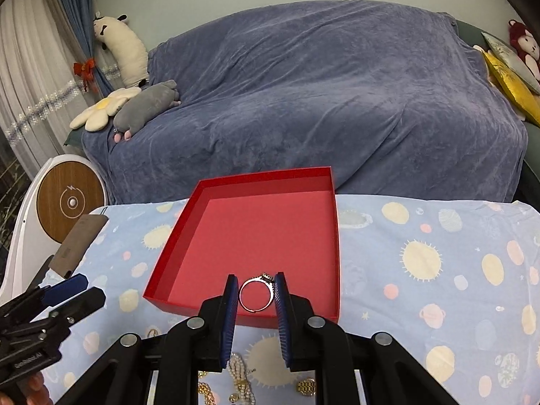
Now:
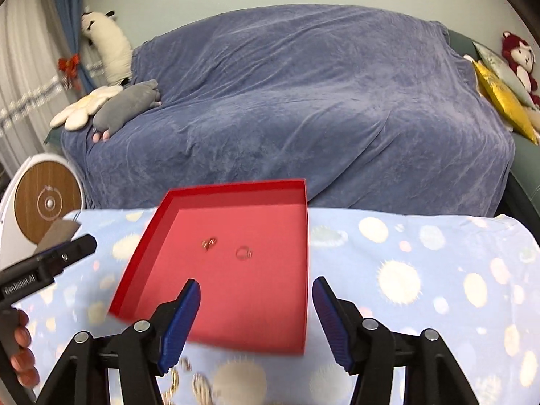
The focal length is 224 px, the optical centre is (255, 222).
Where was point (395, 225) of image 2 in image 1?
[415, 208]
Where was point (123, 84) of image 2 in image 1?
[140, 85]
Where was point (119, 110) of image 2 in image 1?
[140, 110]
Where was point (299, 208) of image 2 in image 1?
[326, 194]
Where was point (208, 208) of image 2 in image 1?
[238, 197]
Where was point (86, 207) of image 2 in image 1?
[109, 205]
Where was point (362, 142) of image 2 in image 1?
[380, 134]
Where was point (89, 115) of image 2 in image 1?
[109, 116]
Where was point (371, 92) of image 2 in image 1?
[386, 86]
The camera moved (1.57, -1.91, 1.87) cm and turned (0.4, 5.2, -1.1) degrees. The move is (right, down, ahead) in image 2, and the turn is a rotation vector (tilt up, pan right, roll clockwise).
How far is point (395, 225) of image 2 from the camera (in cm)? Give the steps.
In image 1: (415, 208)
Lens distortion: too large to triangulate
Depth ≈ 29.8 cm
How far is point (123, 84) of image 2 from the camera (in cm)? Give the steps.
In image 1: (140, 85)
Lens distortion: too large to triangulate
Depth ≈ 124.2 cm
